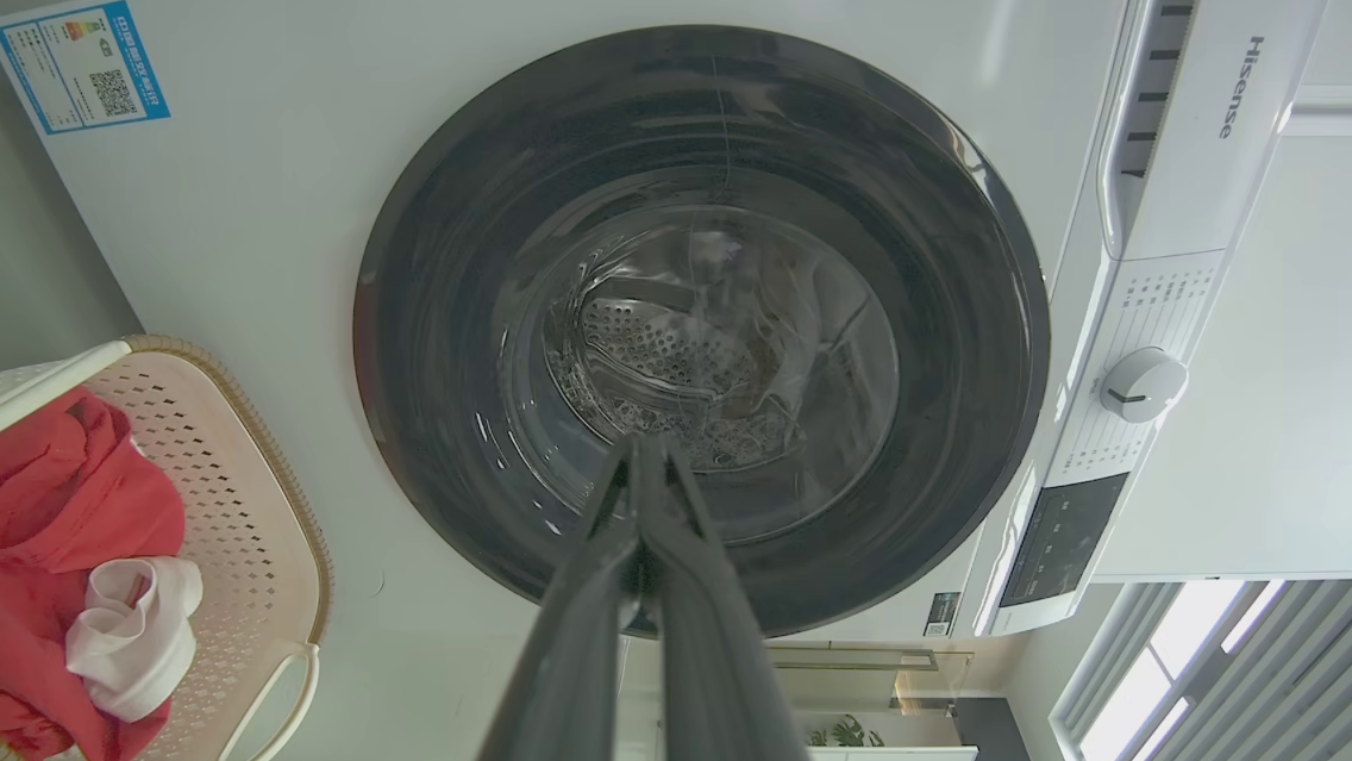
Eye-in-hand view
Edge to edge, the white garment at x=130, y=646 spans eight centimetres.
